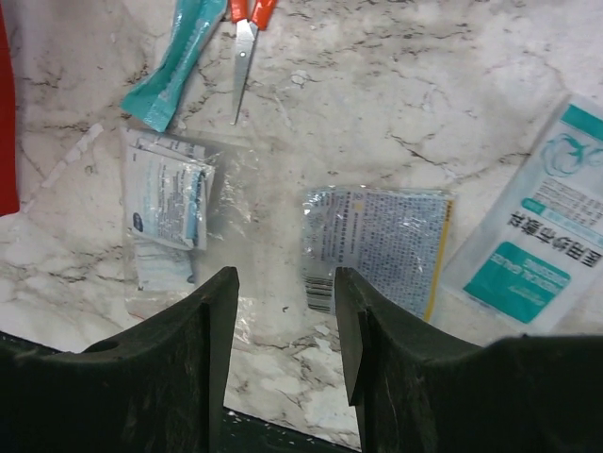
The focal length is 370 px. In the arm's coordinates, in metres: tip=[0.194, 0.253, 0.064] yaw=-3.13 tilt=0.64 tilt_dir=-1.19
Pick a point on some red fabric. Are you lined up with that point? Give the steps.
Red fabric: pixel (9, 198)
Spot straight below the gripper: (310, 240)
Offset right in the picture ≈ -0.190 m
Offset up in the picture ≈ 0.013 m
Picture right, in the arm's axes = (cos(yaw), sin(yaw)) = (cos(-3.13), sin(-3.13)) = (-1.000, -0.012)
Picture up, in the arm's axes = (-sin(yaw), cos(yaw)) = (0.012, -1.000)
Move = offset right × picture right + offset up × picture up = -0.190 × (-1.000, -0.012) + 0.013 × (0.012, -1.000) = (0.190, -0.011) m
New position = tip + move = (0.194, 0.253) + (0.190, -0.011) = (0.384, 0.242) m
Length of the move = √(0.190² + (-0.011)²) = 0.190 m
Lined up (within 0.02 m)? 0.190 ≥ 0.02, so no
